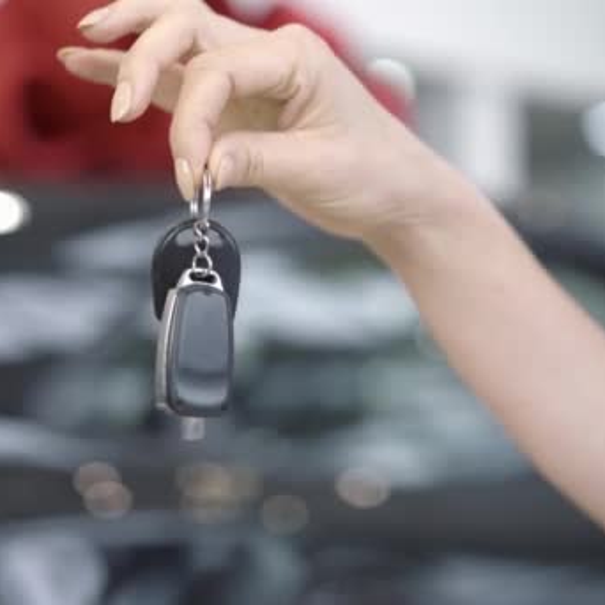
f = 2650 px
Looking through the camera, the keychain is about 1198 millimeters away.
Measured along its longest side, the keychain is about 120 millimeters.
